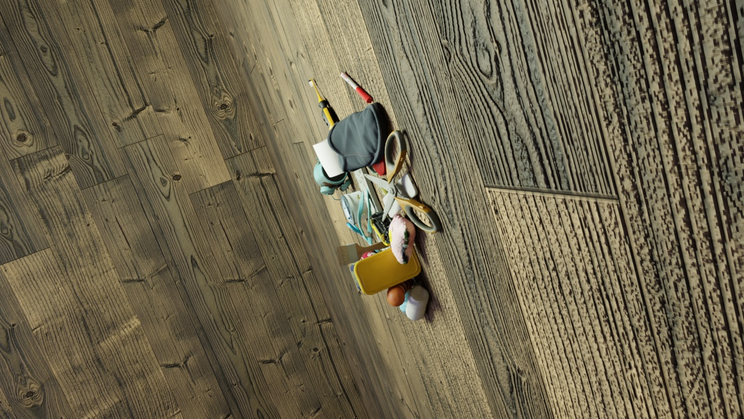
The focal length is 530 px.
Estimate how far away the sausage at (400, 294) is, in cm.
117.6
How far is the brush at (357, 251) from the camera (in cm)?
121.6
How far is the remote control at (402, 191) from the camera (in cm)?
103.7
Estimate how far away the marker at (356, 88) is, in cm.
107.1
